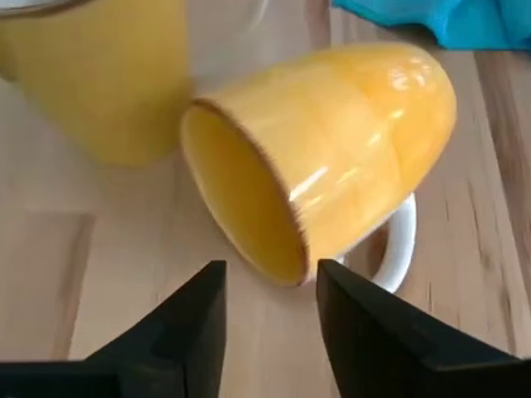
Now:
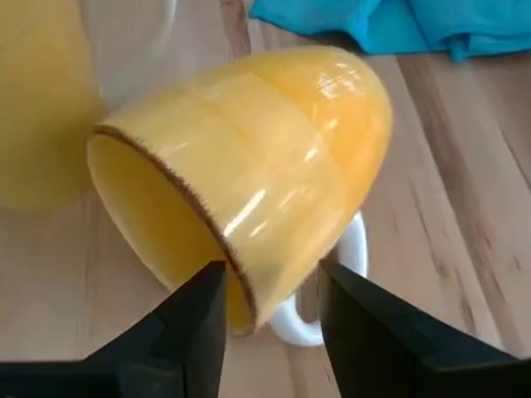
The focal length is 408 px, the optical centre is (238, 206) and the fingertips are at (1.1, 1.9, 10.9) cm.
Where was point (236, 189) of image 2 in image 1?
[304, 163]
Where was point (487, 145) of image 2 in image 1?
out of view
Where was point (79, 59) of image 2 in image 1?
[180, 44]
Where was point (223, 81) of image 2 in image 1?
[305, 69]
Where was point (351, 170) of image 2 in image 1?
[408, 158]
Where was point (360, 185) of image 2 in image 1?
[415, 172]
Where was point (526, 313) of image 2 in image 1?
out of view
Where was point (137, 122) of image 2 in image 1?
[229, 98]
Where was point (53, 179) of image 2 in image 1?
[146, 139]
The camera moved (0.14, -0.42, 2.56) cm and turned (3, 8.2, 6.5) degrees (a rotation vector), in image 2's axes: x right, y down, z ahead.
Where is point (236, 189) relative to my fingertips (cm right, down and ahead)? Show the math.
Same point in image 1: (304, 163)
Lens distortion: small
Without the rotation = (304, 163) rotated by (-3, -8.2, -6.5) degrees = (241, 181)
Disparity in y = 181 − 189 = -8 px, too small to triangulate
Depth ≈ 10.7 cm
Right of the camera = (x − centre x) × depth / focal length = (236 − 238) × 10.7 / 408 = -0.1 cm
Down from the camera = (y − centre y) × depth / focal length = (189 − 206) × 10.7 / 408 = -0.4 cm
Offset = (right, down, depth) − fingertips = (-0.1, -0.4, 10.7) − (1.1, 1.9, 10.9) = (-1.2, -2.3, -0.2) cm
Between the fingers? no
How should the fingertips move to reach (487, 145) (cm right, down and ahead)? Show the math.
Same point in image 1: out of view, so can't triangulate
Depth ≈ 22.0 cm
Right of the camera ≈ 13.6 cm
Down from the camera ≈ -3.3 cm
Offset = (right, down, depth) − fingertips = (13.6, -3.3, 22.0) − (1.1, 1.9, 10.9) = (12.5, -5.2, 11.1) cm
Between the fingers? no
